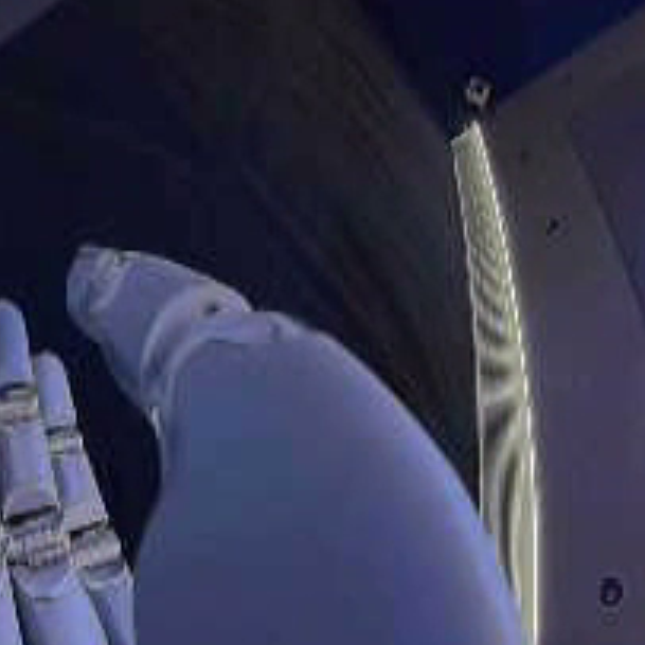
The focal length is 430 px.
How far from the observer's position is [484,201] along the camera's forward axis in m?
2.688

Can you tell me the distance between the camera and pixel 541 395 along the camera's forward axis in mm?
1873

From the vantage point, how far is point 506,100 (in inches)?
112.33

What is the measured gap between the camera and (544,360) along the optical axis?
76.28 inches

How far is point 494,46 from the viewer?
2.612 m

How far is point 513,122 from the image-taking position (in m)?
2.728
